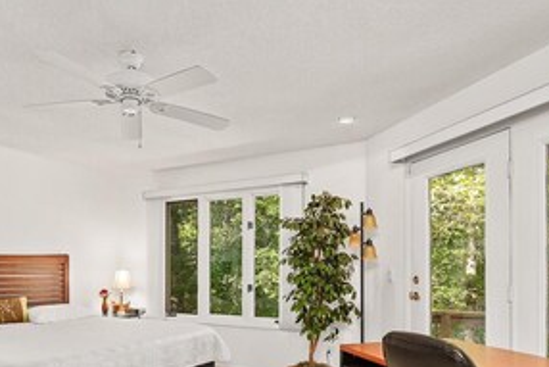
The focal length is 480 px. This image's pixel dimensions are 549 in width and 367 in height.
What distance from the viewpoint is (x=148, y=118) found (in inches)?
161

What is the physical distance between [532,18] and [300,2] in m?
1.19

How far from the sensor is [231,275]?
5.47 m

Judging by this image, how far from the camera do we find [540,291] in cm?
281

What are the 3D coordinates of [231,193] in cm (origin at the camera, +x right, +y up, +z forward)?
(-52, -16, 558)

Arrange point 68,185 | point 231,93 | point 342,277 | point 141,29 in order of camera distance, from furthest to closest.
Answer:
point 68,185, point 342,277, point 231,93, point 141,29

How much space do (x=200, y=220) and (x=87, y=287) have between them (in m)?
1.61

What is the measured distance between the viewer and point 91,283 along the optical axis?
18.5ft

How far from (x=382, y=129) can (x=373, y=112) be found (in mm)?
534

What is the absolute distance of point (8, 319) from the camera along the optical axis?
425cm

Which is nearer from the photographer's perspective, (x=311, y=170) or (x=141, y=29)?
(x=141, y=29)

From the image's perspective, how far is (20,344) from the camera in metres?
3.04

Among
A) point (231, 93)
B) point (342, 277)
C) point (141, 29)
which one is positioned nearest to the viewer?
point (141, 29)

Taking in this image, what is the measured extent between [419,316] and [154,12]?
9.78 ft

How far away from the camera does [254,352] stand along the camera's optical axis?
16.9ft

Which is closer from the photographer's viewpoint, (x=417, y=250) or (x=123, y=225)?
(x=417, y=250)

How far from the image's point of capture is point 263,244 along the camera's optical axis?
533 centimetres

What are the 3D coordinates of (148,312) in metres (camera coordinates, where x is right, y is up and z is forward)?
(-1.62, -1.67, 5.84)

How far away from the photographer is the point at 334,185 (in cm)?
501

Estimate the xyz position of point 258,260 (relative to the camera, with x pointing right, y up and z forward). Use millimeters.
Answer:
(-200, -901, 5328)

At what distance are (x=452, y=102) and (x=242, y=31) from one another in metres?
1.78

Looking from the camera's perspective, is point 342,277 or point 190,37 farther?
point 342,277

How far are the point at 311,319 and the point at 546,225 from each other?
6.94 feet
